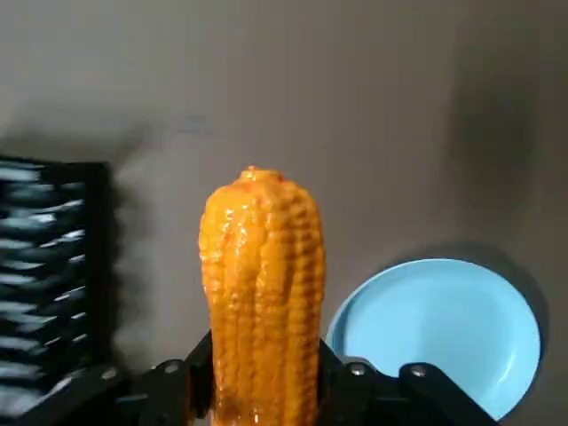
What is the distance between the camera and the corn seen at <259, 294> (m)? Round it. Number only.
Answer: 0.10
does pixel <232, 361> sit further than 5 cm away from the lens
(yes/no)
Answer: Yes.
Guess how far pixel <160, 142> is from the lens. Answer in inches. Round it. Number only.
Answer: 12
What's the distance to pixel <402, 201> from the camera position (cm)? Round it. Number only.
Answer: 29
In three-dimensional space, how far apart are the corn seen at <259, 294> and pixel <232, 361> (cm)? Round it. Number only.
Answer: 3
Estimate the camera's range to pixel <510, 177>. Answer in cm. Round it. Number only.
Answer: 28
